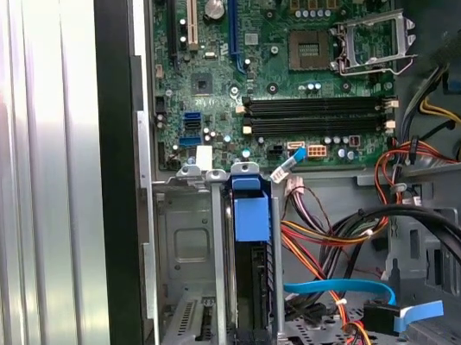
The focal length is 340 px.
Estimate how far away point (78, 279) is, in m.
0.366
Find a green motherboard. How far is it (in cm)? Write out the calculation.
Pixel: (262, 53)
Edges: (154, 84), (393, 84)
Size in the image = 393 - 154 = 239 px
Real size ≈ 24.2 cm
Distance from the camera = focal length * real size / size in the image = 340 * 24.2 / 239 = 34.4 cm
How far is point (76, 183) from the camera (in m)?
0.364
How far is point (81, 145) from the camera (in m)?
0.363
